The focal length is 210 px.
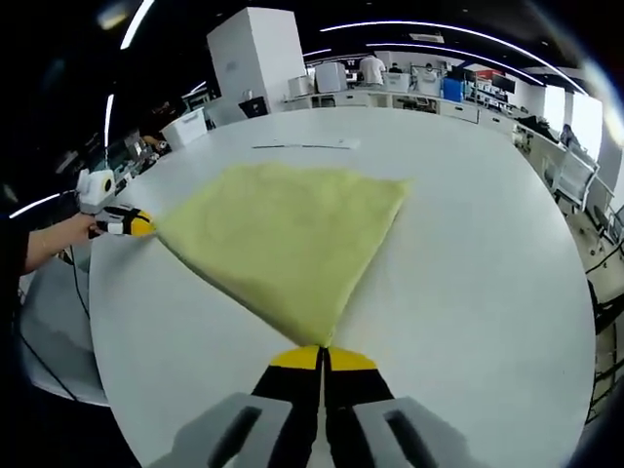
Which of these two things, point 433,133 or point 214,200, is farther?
point 433,133

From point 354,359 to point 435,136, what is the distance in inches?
21.63

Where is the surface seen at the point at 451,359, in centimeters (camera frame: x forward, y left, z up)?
(10.5, -9.0, -7.5)

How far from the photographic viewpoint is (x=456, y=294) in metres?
0.137

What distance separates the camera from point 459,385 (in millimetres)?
91

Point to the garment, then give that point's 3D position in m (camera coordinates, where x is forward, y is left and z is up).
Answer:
(283, 234), at (0.213, 0.039, 0.017)

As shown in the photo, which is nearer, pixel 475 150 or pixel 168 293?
pixel 168 293

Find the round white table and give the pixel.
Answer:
(468, 292)

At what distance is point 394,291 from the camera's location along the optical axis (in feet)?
0.498

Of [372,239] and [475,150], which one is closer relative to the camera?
[372,239]

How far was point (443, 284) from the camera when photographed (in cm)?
14.7

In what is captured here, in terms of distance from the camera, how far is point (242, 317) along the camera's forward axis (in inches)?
6.09

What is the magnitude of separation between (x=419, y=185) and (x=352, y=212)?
0.116 meters

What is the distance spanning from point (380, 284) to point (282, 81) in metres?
3.176

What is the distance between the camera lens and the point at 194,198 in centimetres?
32.9

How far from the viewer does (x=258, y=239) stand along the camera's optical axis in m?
0.215

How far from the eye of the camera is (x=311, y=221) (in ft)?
0.715

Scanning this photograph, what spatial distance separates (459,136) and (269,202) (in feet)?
1.777

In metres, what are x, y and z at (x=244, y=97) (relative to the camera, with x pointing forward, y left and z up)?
(2.125, 1.057, 2.119)
